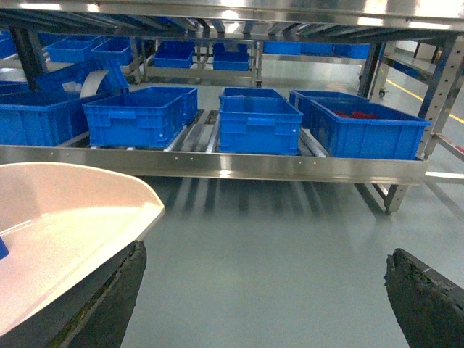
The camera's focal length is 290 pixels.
1. does the gripper need to shift right to line up with the beige tray
No.
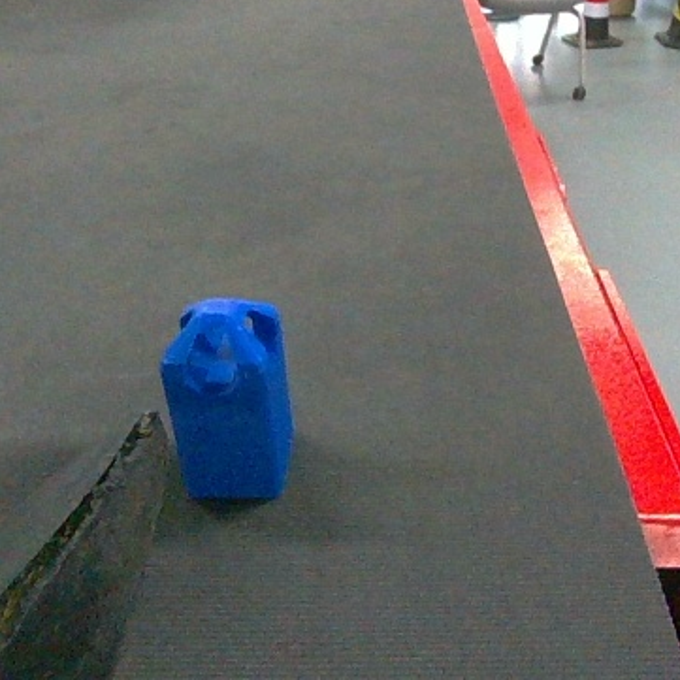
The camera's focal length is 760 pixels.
2. does the gripper need to shift right to line up with the red border strip at pixel [663, 477]
Yes.
